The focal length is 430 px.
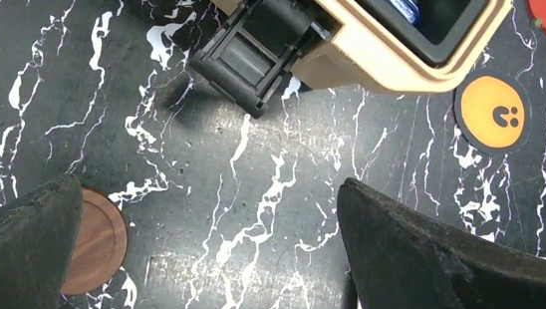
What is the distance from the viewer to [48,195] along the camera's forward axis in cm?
11.3

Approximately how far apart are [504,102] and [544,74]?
0.187ft

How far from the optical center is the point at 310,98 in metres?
0.406

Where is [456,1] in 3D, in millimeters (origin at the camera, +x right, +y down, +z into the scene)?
(104, -88, 256)

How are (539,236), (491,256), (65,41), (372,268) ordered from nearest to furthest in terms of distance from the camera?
(491,256) < (372,268) < (65,41) < (539,236)

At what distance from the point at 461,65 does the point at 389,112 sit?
0.187 m

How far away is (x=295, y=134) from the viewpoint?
1.321 feet

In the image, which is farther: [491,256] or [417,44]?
[417,44]

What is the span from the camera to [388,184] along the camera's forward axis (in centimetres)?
42.9

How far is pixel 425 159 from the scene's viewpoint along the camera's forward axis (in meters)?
0.440

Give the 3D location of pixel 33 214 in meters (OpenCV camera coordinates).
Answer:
(-0.060, 0.015, 0.102)

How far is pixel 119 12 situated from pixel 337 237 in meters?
0.284

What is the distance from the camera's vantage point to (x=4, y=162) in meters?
0.332

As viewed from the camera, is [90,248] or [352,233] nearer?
[352,233]

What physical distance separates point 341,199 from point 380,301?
0.133 feet

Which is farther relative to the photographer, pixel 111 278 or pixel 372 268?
pixel 111 278

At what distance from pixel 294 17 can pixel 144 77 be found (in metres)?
0.175

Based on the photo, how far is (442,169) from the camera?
1.462ft

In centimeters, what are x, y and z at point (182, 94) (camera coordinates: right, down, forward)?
(-8.0, -5.3, 37.3)

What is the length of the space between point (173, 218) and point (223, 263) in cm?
6.0

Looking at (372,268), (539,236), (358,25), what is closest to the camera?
(372,268)

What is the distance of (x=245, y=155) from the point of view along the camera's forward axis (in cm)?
39.0

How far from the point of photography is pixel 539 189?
476mm
